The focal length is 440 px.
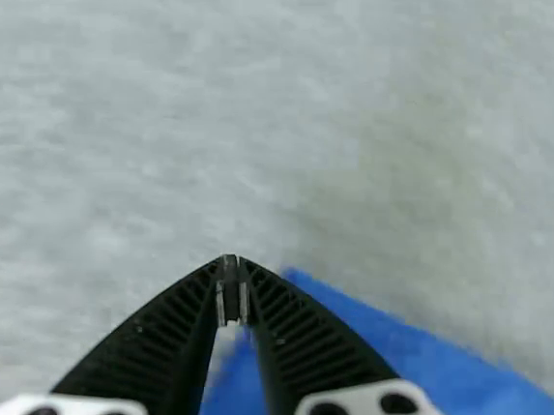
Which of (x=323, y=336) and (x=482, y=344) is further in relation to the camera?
(x=482, y=344)

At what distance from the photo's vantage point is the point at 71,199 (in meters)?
0.18

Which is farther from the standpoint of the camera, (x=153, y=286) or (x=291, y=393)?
(x=153, y=286)

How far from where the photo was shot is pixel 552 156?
0.23 meters

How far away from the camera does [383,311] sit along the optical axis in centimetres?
21.9

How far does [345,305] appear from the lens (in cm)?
20.1

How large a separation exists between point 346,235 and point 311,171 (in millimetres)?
35

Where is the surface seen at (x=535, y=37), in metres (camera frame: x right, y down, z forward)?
(0.130, -0.086, 0.227)

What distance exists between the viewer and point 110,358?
87 millimetres

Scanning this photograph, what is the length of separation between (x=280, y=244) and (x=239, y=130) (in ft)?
0.18

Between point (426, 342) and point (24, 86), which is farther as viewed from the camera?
point (426, 342)

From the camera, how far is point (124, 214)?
18.7 cm

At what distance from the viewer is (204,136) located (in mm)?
192

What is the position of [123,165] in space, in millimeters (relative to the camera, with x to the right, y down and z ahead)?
(-66, -18, 186)

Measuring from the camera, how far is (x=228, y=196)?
0.20 meters

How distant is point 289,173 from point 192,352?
0.397 feet

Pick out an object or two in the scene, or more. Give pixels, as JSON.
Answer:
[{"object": "blue shirt", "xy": [421, 374]}]
